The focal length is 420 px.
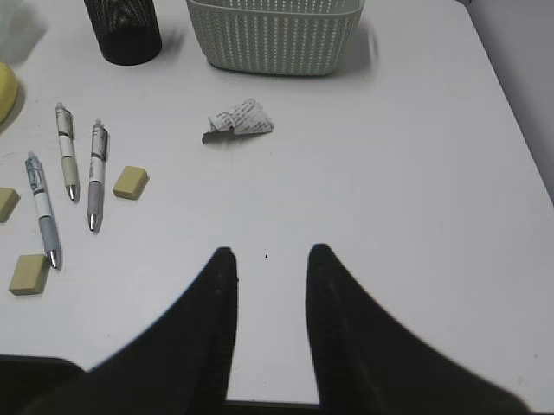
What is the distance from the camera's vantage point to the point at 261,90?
496mm

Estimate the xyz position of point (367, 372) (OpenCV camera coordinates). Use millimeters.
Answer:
(13, 27, 65)

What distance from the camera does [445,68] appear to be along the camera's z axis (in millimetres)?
524

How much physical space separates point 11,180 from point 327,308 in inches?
16.47

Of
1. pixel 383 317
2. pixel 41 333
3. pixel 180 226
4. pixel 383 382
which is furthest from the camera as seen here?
pixel 180 226

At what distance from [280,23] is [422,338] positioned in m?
0.329

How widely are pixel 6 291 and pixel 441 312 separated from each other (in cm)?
34.8

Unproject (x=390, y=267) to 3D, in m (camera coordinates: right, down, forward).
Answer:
(0.095, 0.064, 0.361)

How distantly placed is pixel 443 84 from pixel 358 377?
19.82 inches

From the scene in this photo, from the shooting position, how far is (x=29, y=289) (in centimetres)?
33.7

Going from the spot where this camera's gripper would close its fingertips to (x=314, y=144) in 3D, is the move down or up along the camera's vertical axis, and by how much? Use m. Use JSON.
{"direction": "up", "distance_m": 0.075}

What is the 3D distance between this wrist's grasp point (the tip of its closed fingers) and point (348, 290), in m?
0.033

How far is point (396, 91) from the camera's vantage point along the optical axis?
49.8cm

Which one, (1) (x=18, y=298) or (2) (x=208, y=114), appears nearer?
(1) (x=18, y=298)

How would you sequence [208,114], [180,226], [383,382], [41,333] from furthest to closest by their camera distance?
[208,114]
[180,226]
[41,333]
[383,382]

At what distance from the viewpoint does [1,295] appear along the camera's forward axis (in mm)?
342

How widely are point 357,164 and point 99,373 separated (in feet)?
1.259

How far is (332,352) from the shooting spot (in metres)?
0.086

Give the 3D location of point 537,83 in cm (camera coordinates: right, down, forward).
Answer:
(28.4, -11.9, 47.0)

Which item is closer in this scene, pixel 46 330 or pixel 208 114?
pixel 46 330

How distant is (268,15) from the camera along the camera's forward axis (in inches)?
17.22

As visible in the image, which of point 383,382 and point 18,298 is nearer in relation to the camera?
point 383,382

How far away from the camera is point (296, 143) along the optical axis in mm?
446

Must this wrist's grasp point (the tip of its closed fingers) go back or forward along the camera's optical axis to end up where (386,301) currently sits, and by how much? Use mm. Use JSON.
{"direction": "forward", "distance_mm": 222}

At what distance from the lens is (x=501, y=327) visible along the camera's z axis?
1.090 ft

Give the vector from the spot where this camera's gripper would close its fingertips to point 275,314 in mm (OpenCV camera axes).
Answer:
(-1, 71, 214)

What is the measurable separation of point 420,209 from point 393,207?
0.081 feet
